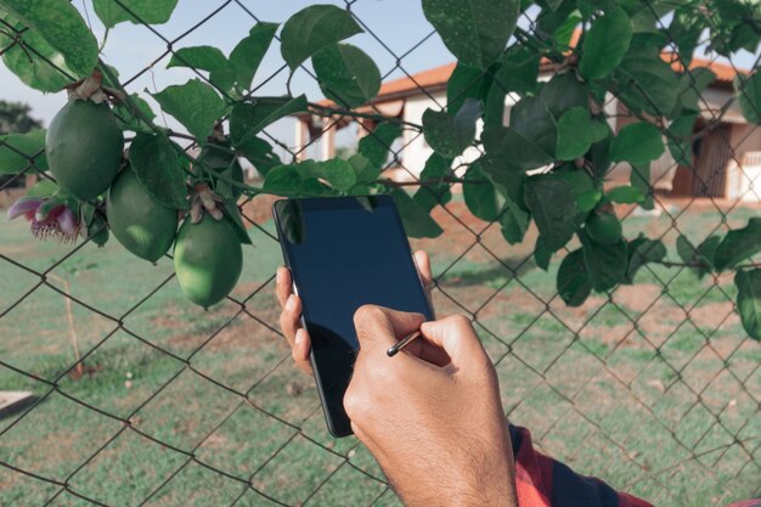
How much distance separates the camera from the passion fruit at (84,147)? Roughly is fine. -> It's about 0.78 m away.
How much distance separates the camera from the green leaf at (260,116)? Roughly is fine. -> It's about 0.92 m away.
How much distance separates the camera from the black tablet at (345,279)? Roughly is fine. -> It's about 0.87 m away.
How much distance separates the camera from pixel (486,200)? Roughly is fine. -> It's about 1.13 m away.
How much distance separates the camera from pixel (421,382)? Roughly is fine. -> It's about 0.72 m away.
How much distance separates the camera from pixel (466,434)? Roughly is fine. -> It's about 0.72 m away.
